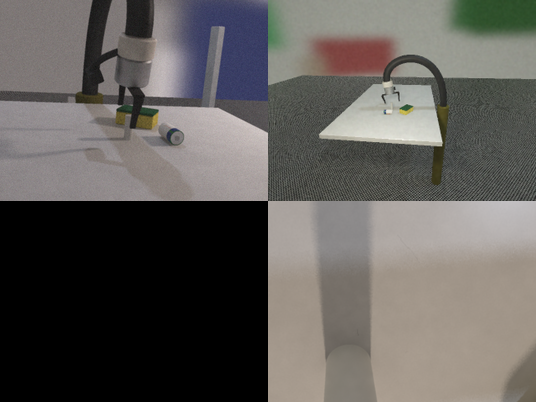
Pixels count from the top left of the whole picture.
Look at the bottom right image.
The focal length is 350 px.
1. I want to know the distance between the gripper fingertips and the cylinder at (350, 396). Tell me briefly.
The Euclidean distance from the gripper fingertips to the cylinder at (350, 396) is 1.8 cm.
